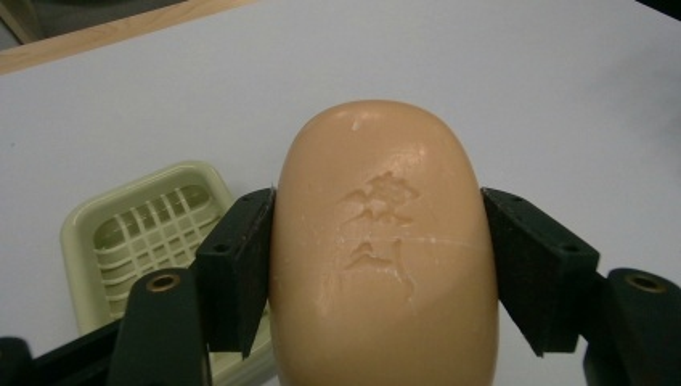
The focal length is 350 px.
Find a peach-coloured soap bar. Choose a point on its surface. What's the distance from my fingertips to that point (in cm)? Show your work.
Where the fingertips would meet: pixel (370, 216), depth ~ 11.4 cm
Peach-coloured soap bar: pixel (384, 285), depth ~ 7.1 cm
Forward = object depth - fingertip depth = 7.1 - 11.4 = -4.3 cm
Right of the fingertips ~ -0.1 cm
Down from the fingertips ~ 1.1 cm
Straight-line distance = sqrt(forward**2 + right**2 + down**2) = sqrt((-4.3)**2 + (-0.1)**2 + 1.1**2) = 4.4 cm
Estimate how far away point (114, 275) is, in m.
0.181
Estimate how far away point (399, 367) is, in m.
0.068
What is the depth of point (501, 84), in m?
0.304
